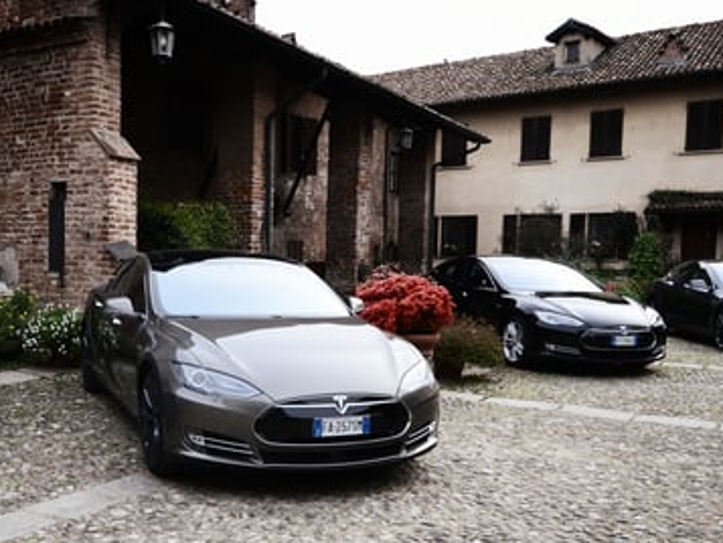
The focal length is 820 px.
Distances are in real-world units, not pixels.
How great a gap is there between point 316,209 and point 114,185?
7.40 m

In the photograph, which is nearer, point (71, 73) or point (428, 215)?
point (71, 73)

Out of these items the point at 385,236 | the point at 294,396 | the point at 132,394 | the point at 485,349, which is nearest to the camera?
the point at 294,396

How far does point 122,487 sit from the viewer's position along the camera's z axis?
4.58 metres

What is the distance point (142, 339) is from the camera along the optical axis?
5.31 metres

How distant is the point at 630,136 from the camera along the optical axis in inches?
1037

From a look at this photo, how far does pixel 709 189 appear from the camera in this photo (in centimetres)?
2512

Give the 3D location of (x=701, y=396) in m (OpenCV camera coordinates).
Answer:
(3.41, 1.29, 8.86)

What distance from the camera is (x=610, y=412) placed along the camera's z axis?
25.6 ft

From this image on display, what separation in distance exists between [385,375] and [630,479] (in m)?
1.77

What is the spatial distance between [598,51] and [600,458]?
24748mm

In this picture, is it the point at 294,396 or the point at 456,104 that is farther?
the point at 456,104

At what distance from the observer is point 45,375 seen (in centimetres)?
821

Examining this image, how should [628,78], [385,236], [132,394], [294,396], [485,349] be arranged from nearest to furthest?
[294,396]
[132,394]
[485,349]
[385,236]
[628,78]

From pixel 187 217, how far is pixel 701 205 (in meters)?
17.2

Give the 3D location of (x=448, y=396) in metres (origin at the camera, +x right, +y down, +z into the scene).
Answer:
(0.84, 1.24, 8.26)

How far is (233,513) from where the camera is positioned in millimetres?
4267

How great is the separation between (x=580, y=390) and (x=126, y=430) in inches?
199

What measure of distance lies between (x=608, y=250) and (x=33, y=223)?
764 inches

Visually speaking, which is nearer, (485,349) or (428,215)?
(485,349)

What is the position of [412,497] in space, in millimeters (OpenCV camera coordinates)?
(284, 1309, 4757)

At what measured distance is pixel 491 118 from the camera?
1131 inches

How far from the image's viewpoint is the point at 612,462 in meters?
5.85
